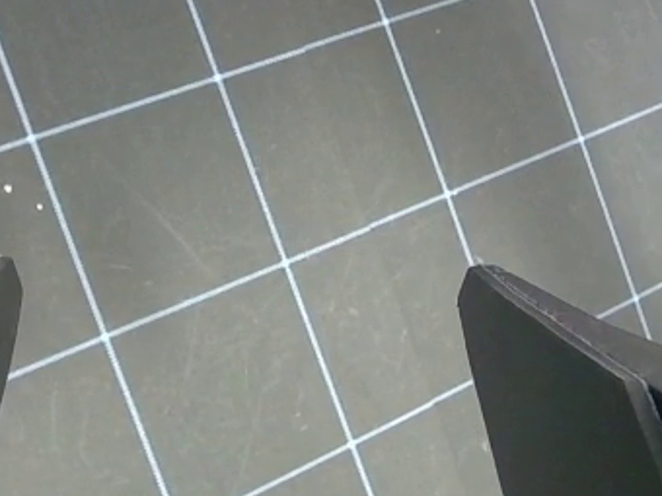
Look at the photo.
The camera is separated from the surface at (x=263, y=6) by 0.420 m.
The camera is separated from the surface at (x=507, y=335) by 0.129 m.
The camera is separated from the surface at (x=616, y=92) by 0.510 m.
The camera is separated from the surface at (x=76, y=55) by 0.382 m.
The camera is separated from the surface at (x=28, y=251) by 0.373 m.
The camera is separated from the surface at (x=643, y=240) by 0.516 m.
